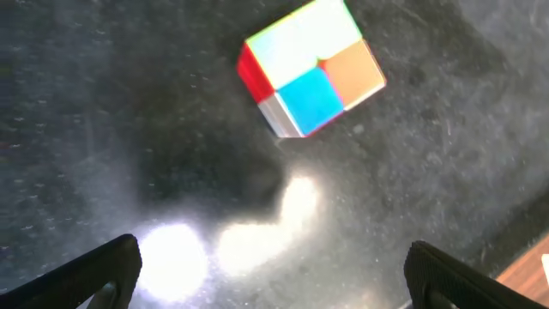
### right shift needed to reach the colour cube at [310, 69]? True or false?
true

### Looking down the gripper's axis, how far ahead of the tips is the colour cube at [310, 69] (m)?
0.056

